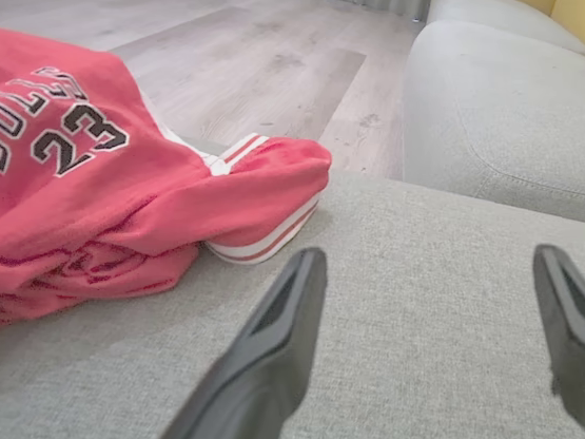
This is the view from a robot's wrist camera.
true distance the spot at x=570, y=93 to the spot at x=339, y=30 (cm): 198
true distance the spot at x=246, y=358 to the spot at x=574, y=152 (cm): 66
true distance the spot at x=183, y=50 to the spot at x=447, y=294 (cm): 179
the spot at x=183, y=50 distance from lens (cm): 190
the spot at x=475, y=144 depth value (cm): 65
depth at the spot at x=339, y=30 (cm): 266
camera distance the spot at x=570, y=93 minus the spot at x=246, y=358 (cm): 76
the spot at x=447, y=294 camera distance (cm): 29
